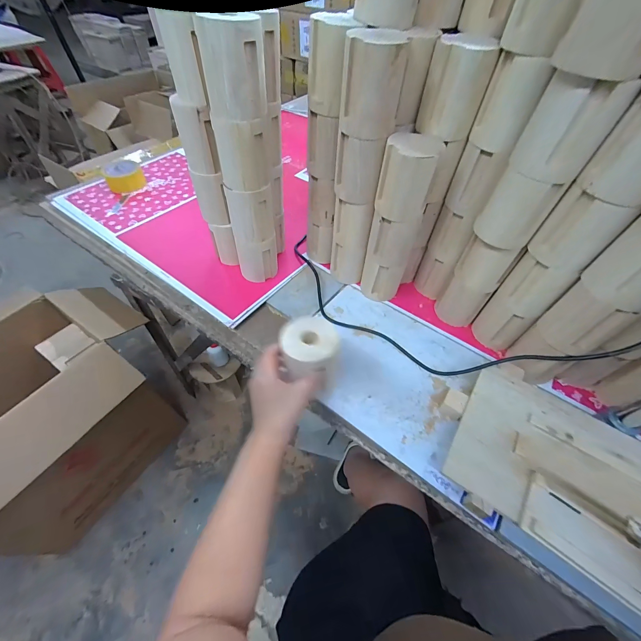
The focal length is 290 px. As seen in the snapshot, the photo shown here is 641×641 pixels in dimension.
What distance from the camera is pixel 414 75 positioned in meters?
0.387

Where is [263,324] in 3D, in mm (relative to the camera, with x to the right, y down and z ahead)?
(-113, 8, 577)

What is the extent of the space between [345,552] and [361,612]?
78mm

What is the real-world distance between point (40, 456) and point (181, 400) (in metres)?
0.550

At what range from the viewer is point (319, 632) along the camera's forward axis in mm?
449

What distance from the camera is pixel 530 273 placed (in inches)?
17.19

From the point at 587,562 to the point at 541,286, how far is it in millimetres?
343

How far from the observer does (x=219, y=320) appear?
1.836ft

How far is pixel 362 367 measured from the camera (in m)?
0.512

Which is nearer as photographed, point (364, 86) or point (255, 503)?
point (255, 503)

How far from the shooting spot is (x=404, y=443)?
0.442 meters

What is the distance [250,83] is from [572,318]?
1.774 feet

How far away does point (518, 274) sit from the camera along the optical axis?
0.459 metres

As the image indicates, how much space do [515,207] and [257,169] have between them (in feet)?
1.226

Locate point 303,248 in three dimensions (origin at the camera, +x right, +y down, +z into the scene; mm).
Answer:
(-41, -174, 705)

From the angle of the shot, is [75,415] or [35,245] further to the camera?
[35,245]

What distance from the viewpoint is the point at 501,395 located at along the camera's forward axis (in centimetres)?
46.6

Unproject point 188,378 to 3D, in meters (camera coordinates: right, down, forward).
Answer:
(-0.495, 0.217, 1.098)

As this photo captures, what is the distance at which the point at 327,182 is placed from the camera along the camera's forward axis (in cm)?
52.3

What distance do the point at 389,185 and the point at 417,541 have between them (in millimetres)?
598

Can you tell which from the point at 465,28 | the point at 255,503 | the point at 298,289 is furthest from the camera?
the point at 298,289

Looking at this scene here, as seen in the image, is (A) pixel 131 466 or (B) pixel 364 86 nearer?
(B) pixel 364 86

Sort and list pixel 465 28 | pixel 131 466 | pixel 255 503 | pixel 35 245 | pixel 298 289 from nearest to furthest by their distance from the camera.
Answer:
pixel 255 503, pixel 465 28, pixel 298 289, pixel 131 466, pixel 35 245
